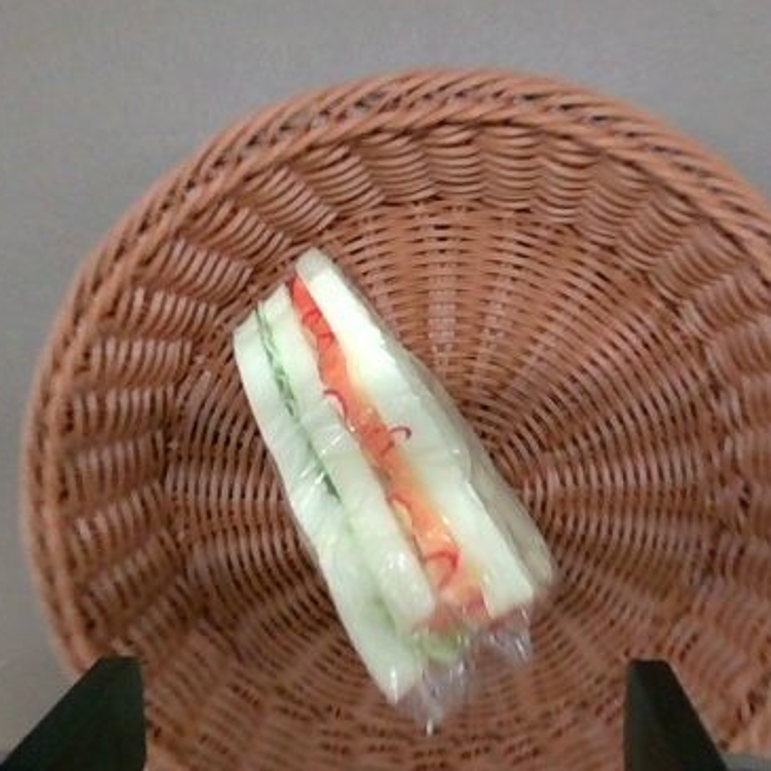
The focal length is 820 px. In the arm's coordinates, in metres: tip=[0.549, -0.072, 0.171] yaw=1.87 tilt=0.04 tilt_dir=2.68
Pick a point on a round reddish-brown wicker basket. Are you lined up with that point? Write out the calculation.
Round reddish-brown wicker basket: pixel (698, 315)
Spot straight below the gripper: (398, 591)
Offset right in the image ≈ 0.110 m
Offset up in the image ≈ 0.065 m
Image right, in the arm's axes = (cos(yaw), sin(yaw)) = (cos(1.87), sin(1.87)) = (-0.295, 0.956)
Image up, in the arm's axes = (-sin(yaw), cos(yaw)) = (-0.956, -0.295)
Move = offset right × image right + offset up × image up = 0.110 × (-0.295, 0.956) + 0.065 × (-0.956, -0.295) = (-0.095, 0.086) m
Goal = tip + move = (0.549, -0.072) + (-0.095, 0.086) = (0.454, 0.014) m
Length of the move = √((-0.095)² + 0.086²) = 0.128 m
Lined up (within 0.02 m)? 0.128 ≥ 0.02, so no
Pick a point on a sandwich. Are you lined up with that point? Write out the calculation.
Sandwich: pixel (381, 482)
Spot straight below the gripper: (398, 591)
Offset right in the image ≈ -0.005 m
Offset up in the image ≈ 0.022 m
Image right, in the arm's axes = (cos(yaw), sin(yaw)) = (cos(1.87), sin(1.87)) = (-0.295, 0.956)
Image up, in the arm's axes = (-sin(yaw), cos(yaw)) = (-0.956, -0.295)
Move = offset right × image right + offset up × image up = -0.005 × (-0.295, 0.956) + 0.022 × (-0.956, -0.295) = (-0.020, -0.011) m
Goal = tip + move = (0.549, -0.072) + (-0.020, -0.011) = (0.529, -0.083) m
Length of the move = √((-0.020)² + (-0.011)²) = 0.023 m
Lined up (within 0.02 m)? 0.023 ≥ 0.02, so no
